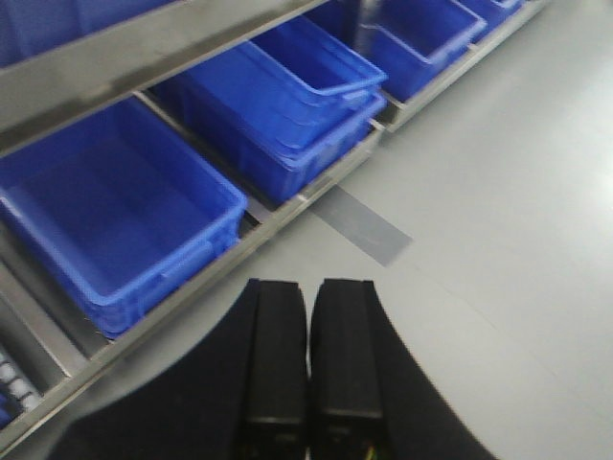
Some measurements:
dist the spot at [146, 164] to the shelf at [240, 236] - 285 mm
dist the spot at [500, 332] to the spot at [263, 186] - 713 mm
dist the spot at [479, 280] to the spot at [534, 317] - 163 mm
